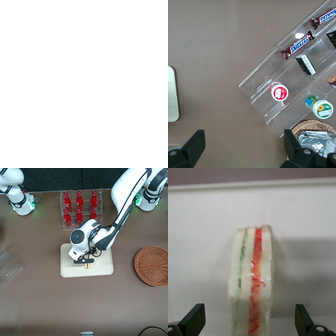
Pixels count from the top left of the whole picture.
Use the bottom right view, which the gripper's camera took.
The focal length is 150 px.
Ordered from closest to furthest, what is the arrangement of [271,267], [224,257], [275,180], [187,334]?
1. [187,334]
2. [271,267]
3. [275,180]
4. [224,257]

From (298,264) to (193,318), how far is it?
0.520 ft

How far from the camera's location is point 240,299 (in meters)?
0.167

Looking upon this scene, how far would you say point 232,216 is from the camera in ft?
0.740

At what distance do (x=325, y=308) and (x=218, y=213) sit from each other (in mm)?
221

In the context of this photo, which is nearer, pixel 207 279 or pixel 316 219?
pixel 316 219

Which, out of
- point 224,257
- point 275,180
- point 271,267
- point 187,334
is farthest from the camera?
point 224,257

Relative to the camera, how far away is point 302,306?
0.135 metres

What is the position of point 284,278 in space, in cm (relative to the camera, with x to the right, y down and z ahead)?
(5.1, 4.1, 23.4)

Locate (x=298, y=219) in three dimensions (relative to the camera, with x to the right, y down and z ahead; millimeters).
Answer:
(65, -45, 211)

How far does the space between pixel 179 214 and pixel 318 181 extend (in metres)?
0.201

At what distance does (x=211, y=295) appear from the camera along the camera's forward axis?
0.263 metres

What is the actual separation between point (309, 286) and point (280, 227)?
0.332 feet

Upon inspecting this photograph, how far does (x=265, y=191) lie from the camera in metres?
0.210

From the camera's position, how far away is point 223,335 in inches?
11.02

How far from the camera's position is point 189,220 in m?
0.238

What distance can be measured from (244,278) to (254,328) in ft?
0.189

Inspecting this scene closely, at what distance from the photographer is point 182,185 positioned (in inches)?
9.01

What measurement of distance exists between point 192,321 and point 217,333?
0.602ft

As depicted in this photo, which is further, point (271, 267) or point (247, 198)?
point (247, 198)

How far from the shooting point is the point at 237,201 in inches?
8.64

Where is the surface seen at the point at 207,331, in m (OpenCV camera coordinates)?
(-0.081, 0.147, 0.283)
